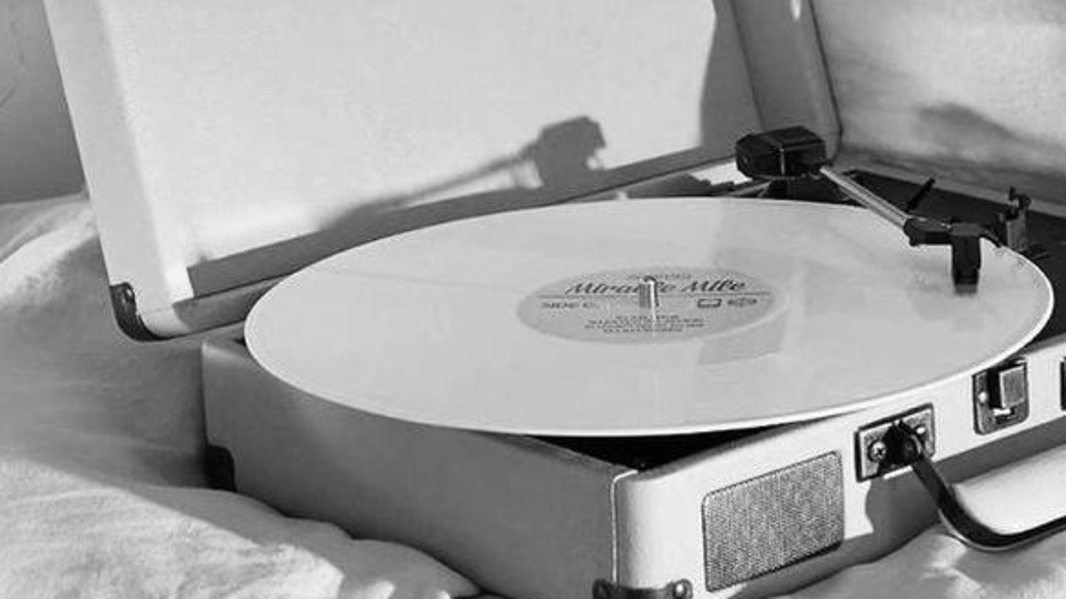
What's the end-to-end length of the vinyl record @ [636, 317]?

0.30 metres

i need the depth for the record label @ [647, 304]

1.31 metres

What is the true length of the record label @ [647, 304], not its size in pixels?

0.10 metres

